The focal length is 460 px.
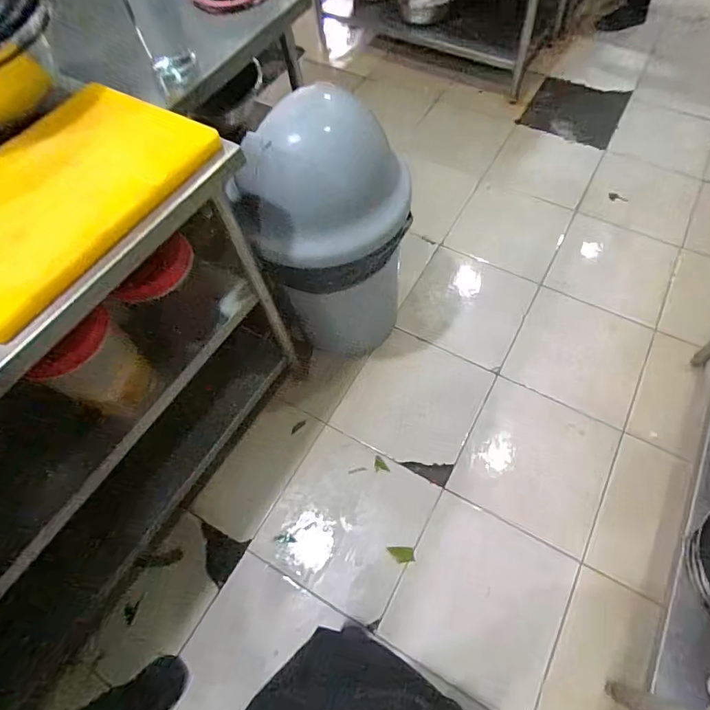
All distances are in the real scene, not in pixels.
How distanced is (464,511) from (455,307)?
27.91 inches

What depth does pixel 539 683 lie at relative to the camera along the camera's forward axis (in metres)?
1.18

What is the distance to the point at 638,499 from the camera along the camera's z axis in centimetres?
132.0

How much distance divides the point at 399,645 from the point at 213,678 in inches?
20.68

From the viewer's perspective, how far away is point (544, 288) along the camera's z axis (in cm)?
172.9

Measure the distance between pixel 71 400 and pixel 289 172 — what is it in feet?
1.95

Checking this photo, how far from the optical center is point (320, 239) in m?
1.06

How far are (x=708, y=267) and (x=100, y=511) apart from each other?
227.7 cm

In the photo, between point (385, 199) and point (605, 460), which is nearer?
point (385, 199)

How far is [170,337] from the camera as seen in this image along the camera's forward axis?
998 mm

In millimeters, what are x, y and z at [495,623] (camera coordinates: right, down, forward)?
(383, 720, 1253)

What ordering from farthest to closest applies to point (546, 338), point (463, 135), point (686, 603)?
point (463, 135) > point (546, 338) > point (686, 603)

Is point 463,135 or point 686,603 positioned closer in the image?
point 686,603

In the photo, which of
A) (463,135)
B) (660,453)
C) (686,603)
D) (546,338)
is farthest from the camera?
(463,135)

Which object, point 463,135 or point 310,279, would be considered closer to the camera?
point 310,279

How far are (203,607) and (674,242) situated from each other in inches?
84.33

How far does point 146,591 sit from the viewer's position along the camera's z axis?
4.559 ft

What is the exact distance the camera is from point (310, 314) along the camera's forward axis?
1511mm

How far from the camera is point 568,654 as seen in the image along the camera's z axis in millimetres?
1190

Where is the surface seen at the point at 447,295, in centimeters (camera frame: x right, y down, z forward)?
(34.9, -22.6, 170.2)

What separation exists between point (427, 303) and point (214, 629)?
1207 millimetres

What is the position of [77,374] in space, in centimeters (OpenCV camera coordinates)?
(-46.2, 3.1, 82.3)

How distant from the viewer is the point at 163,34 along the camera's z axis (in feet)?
3.17
